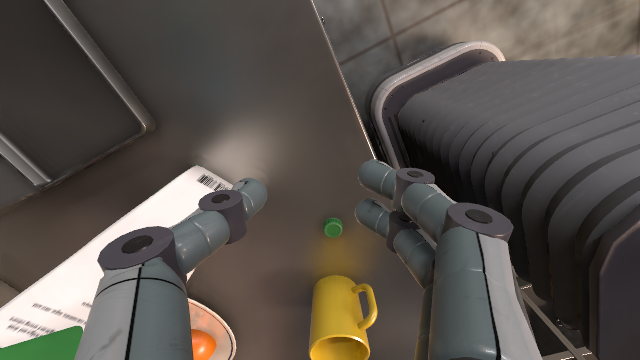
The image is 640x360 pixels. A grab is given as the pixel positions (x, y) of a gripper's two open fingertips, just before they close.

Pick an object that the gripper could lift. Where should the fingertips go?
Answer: [[315, 227], [351, 224]]

